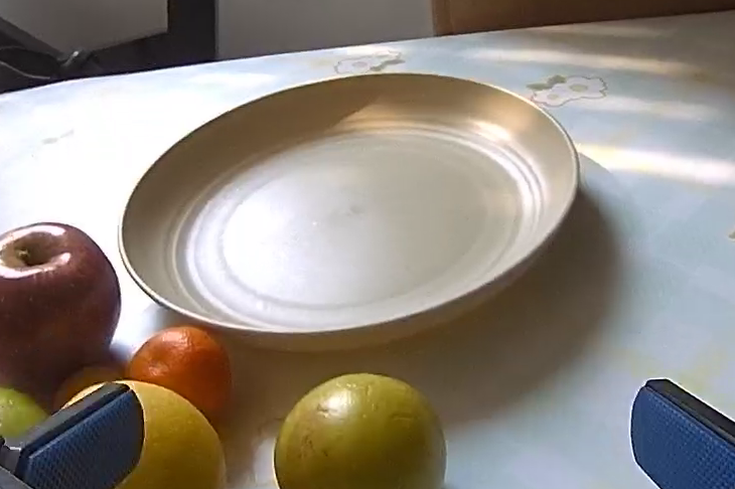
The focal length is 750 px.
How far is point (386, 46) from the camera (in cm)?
48.1
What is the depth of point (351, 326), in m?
0.225
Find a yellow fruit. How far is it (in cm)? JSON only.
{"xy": [170, 474], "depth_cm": 15.8}
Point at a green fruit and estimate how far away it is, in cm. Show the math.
Location: (358, 457)
Endpoints: (273, 460), (445, 460)
Size in pixels = 445 - 273 = 172 px
Real size ≈ 4.3 cm
Depth = focal length × real size / size in pixels = 750 × 4.3 / 172 = 18.8 cm
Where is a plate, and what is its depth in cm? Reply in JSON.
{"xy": [523, 122], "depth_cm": 32.1}
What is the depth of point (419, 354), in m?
0.246
